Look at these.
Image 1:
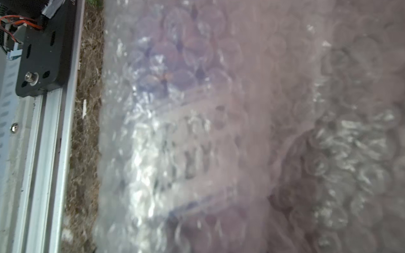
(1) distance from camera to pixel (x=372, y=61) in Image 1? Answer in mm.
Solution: 101
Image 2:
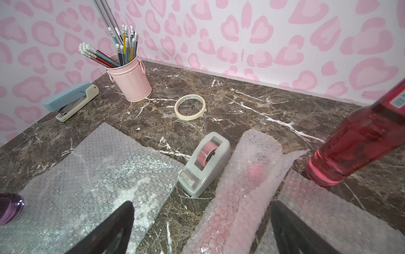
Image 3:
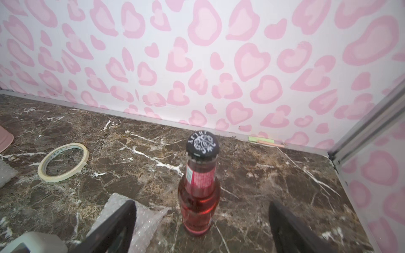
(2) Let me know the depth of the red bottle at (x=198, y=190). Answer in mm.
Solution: 141
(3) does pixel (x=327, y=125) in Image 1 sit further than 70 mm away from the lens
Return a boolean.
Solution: true
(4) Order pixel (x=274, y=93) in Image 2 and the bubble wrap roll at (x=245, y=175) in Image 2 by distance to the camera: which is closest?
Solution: bubble wrap roll at (x=245, y=175) in Image 2
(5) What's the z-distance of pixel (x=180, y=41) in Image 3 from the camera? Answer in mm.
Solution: 314
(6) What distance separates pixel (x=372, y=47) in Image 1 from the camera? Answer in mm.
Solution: 102
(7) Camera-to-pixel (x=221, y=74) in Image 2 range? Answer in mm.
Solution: 503
